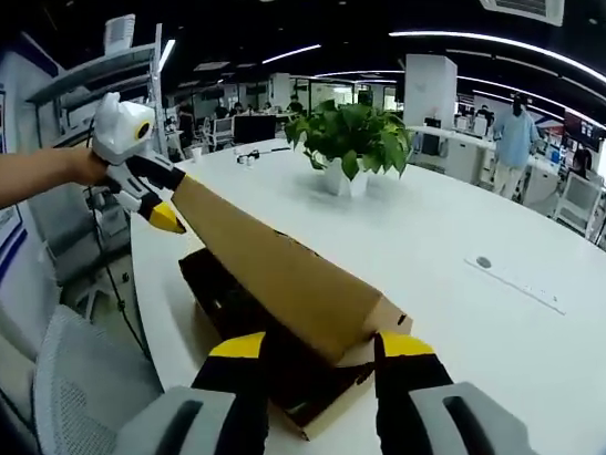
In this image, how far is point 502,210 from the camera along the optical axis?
60.0 centimetres

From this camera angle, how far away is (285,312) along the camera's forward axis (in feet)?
0.38

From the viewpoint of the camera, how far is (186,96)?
17.009 feet

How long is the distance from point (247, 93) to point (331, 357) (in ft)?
23.31

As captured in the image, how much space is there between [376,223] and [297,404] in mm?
459

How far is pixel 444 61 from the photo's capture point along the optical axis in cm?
349.7

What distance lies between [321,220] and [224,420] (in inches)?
21.68

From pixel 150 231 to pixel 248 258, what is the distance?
61.3cm

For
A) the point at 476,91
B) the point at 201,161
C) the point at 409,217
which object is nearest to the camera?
the point at 409,217

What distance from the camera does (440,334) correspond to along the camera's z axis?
0.902ft

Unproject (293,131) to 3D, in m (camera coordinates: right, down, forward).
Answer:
(-0.032, -0.279, 0.636)

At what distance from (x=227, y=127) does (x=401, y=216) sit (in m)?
4.99

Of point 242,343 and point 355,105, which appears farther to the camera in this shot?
point 355,105

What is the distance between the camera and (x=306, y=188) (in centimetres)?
78.5

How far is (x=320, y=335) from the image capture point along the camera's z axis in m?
0.10

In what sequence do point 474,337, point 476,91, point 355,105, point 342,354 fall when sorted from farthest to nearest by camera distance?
1. point 476,91
2. point 355,105
3. point 474,337
4. point 342,354

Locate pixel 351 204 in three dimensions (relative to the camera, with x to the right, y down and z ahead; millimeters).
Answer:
(140, -68, 664)

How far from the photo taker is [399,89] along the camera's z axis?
4899mm

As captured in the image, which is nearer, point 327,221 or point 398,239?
point 398,239

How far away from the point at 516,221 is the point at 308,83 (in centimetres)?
644.8

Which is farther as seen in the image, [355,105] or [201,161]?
[201,161]

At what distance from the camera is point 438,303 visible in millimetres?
326

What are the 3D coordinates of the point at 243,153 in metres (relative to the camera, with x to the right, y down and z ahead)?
(-0.367, -0.450, 1.339)
